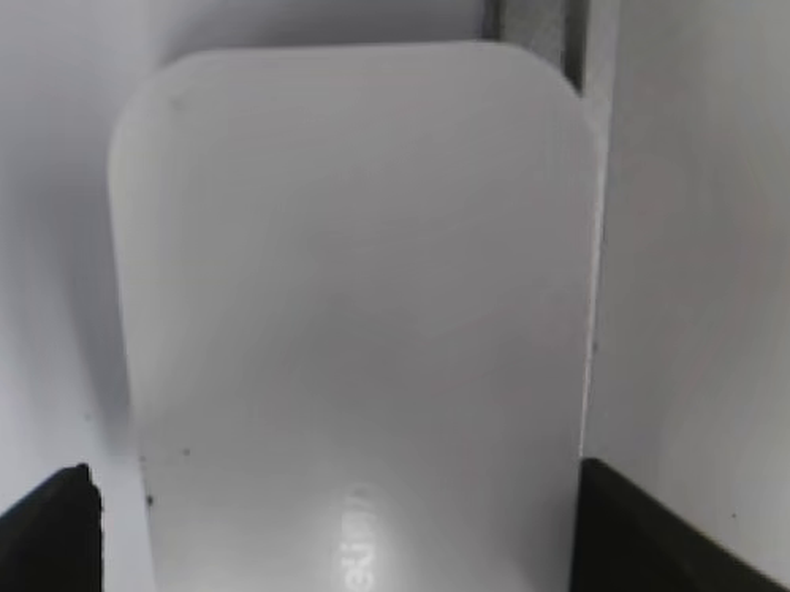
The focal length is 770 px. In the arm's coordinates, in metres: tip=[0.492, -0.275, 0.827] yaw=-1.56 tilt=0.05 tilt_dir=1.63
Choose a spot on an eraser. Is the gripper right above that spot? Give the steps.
Eraser: at (353, 396)
Spot straight below the gripper: (325, 514)
Offset right in the image: about 0.004 m
Offset up in the image: about 0.023 m
Image right, in the arm's axes = (cos(yaw), sin(yaw)) = (cos(-1.56), sin(-1.56)) = (0.011, -1.000)
Image up, in the arm's axes = (-sin(yaw), cos(yaw)) = (1.000, 0.011)
Move = offset right * image right + offset up * image up = 0.004 * (0.011, -1.000) + 0.023 * (1.000, 0.011) = (0.023, -0.004) m
New position = tip + move = (0.492, -0.275) + (0.023, -0.004) = (0.515, -0.279) m
Length of the move = sqrt(0.023^2 + (-0.004)^2) = 0.023 m
Lined up (within 0.02 m)? 0.023 >= 0.02, so no
